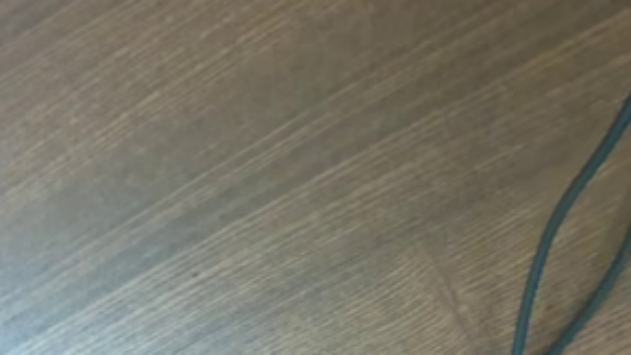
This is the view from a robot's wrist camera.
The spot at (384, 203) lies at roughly 0.287 metres from the camera.
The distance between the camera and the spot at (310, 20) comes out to 0.307 metres.
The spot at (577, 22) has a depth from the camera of 0.275 metres.
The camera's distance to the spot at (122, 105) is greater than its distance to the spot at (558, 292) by 0.065 metres.
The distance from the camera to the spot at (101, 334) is 0.316 metres.
